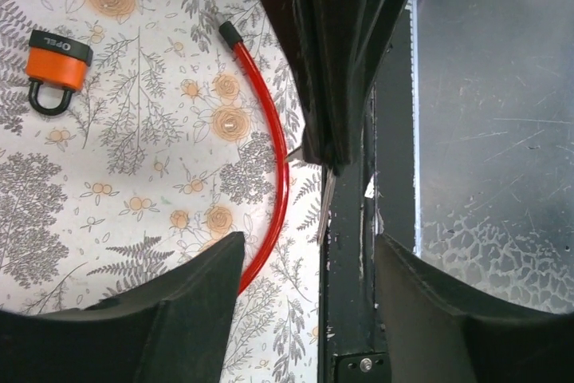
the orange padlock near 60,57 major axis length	73 millimeters
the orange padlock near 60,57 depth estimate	309 millimeters
